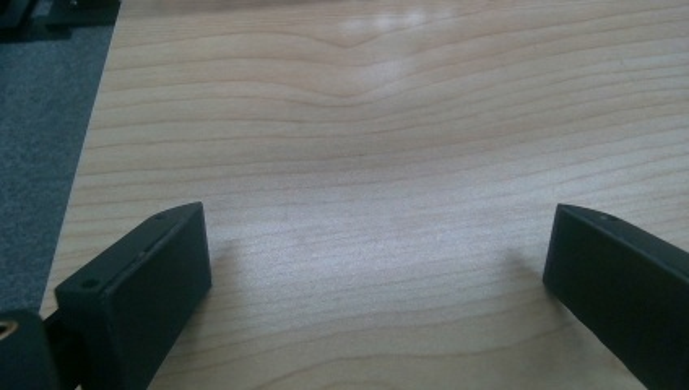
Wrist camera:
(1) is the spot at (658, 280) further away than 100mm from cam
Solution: Nope.
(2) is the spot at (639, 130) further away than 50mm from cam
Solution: Yep.
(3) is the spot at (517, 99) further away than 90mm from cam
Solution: Yep.
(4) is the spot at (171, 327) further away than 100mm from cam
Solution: Nope.
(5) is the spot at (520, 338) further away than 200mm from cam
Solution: Nope.
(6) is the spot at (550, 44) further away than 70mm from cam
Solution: Yep.
